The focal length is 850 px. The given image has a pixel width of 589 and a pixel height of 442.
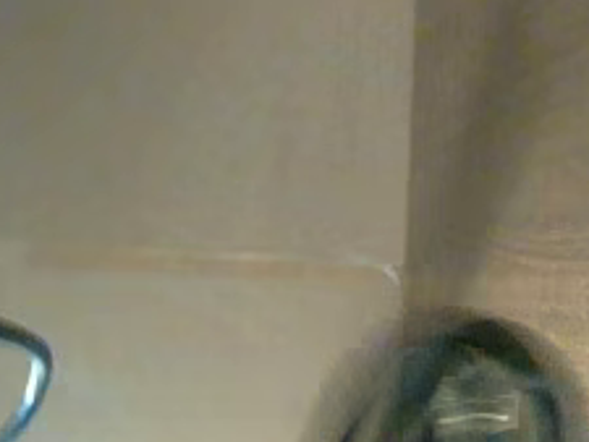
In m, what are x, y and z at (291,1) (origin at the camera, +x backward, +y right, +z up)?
(-0.979, -0.002, 0.243)

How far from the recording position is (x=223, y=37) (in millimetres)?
970

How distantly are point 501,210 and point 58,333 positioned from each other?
50.5cm

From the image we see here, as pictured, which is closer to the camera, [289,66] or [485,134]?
[485,134]

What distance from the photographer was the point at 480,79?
793 millimetres

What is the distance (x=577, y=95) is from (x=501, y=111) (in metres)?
0.132

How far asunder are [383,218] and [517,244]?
30.2 centimetres

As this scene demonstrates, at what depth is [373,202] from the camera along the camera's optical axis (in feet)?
3.212

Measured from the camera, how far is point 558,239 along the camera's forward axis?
61.8cm

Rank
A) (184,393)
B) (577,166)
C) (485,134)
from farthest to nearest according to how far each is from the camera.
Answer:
1. (184,393)
2. (485,134)
3. (577,166)

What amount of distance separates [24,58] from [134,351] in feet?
1.118

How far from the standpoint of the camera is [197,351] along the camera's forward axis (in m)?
0.953

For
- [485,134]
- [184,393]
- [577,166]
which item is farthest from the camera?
[184,393]

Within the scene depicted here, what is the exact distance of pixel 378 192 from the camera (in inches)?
38.57

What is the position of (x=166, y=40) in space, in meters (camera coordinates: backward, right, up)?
(-0.965, -0.140, 0.196)

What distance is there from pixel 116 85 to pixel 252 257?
24.1 cm

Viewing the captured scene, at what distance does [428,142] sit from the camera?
92.4 cm

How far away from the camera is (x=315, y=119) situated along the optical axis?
38.41 inches

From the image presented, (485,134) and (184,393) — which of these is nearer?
(485,134)

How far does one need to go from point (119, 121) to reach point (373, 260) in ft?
1.058

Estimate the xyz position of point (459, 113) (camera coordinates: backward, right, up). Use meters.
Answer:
(-0.841, 0.161, 0.103)

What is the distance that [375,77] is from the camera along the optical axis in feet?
3.225

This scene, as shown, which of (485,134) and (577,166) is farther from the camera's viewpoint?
(485,134)
